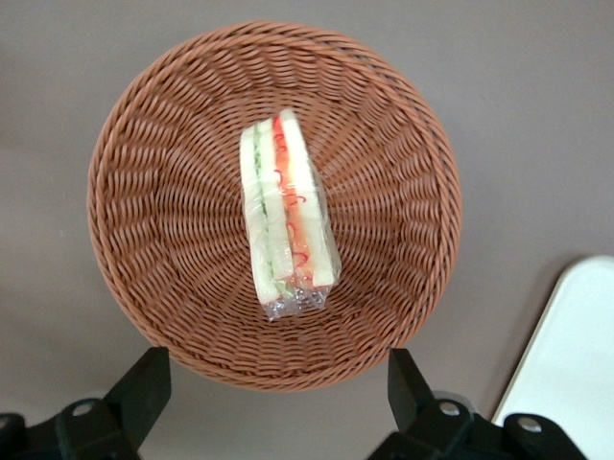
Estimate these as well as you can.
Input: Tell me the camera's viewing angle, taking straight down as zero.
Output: 12°
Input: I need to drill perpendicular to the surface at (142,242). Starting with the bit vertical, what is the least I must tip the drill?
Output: 59°
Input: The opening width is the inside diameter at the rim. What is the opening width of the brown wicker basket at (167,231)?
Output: 27 cm
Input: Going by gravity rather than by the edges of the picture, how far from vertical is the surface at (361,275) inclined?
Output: 82°
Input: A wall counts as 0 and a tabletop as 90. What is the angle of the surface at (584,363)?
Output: 90°
